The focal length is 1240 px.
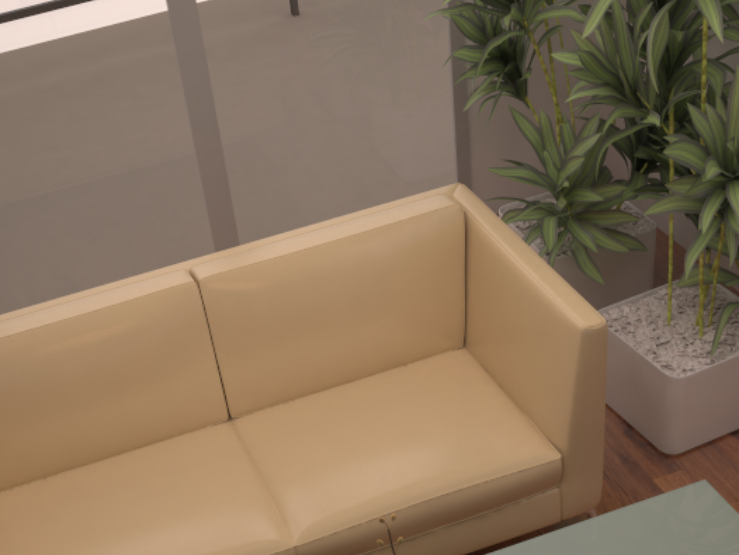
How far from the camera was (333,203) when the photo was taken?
4.90 meters

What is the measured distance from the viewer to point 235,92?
4.52m

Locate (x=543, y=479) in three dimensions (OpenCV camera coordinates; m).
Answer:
(0.46, 0.54, 3.33)

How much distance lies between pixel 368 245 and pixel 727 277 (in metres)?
1.12

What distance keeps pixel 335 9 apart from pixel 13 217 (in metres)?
1.36

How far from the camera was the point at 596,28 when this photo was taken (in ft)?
11.4

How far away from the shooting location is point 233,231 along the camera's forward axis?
477 cm

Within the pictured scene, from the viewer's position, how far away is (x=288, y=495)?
10.7ft

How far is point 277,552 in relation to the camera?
10.2 ft

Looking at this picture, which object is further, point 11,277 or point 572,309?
point 11,277

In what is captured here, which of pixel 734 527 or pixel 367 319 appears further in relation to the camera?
pixel 367 319

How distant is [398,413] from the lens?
11.5ft

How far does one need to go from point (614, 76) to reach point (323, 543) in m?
1.43

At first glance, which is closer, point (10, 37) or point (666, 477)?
point (666, 477)

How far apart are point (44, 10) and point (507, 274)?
182 cm

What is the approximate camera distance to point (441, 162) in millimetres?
4995

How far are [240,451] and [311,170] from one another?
160 cm

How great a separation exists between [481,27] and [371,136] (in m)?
0.80

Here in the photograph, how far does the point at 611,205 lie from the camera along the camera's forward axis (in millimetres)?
4201

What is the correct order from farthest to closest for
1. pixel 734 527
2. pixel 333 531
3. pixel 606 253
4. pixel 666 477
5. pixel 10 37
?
pixel 606 253, pixel 10 37, pixel 666 477, pixel 333 531, pixel 734 527

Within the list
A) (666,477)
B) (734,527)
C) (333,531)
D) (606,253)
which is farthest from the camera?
(606,253)

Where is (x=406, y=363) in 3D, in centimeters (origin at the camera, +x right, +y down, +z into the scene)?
(11, 26, 373)

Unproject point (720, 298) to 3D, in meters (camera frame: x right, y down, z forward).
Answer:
(1.11, 0.07, 4.06)
